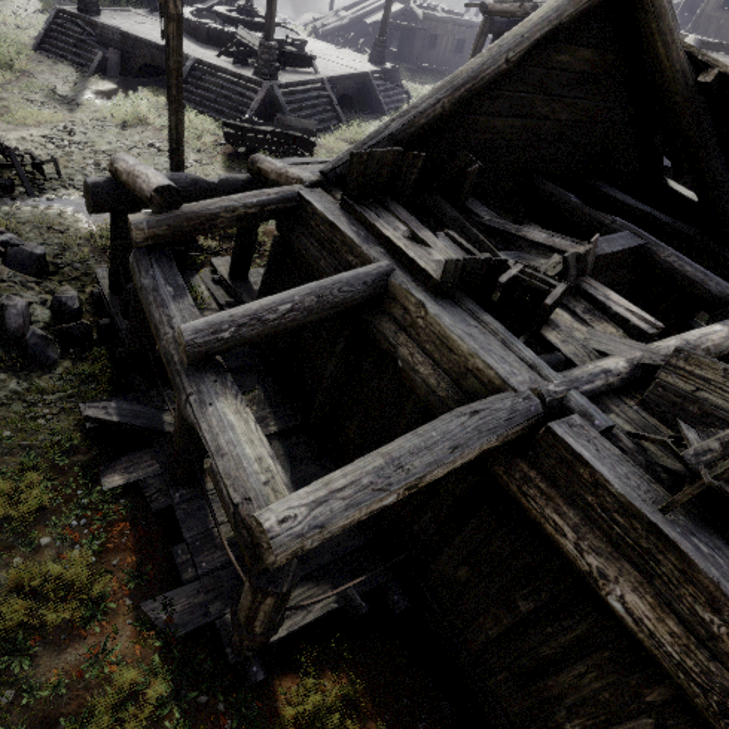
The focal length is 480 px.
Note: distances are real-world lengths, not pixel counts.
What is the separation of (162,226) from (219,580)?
437 centimetres

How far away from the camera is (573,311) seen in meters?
6.05

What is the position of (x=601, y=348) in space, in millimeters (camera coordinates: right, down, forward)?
(2523, -157, 5381)

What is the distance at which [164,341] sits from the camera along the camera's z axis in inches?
203

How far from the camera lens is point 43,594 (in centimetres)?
465

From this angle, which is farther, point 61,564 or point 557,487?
point 61,564

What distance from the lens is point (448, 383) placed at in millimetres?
4765

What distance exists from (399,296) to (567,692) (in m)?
4.05

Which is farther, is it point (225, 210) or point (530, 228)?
point (530, 228)

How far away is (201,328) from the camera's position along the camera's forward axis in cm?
459

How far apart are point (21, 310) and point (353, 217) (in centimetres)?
565

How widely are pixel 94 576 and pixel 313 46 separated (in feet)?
96.1

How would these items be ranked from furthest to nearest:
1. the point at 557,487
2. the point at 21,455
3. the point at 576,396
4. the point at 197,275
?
the point at 197,275 → the point at 21,455 → the point at 576,396 → the point at 557,487

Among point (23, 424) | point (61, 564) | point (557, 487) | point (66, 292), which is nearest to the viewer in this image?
point (557, 487)

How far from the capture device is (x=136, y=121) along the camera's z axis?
16.6m

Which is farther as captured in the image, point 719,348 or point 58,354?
point 58,354

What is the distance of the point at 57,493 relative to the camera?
18.2 ft

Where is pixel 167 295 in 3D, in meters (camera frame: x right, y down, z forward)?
(-2.34, -0.81, 5.47)

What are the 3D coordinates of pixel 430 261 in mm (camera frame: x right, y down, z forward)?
(720, -1158, 5517)

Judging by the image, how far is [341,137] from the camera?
20.5m

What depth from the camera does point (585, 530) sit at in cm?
383

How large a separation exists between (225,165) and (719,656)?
16380 mm

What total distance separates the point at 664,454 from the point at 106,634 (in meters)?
5.60
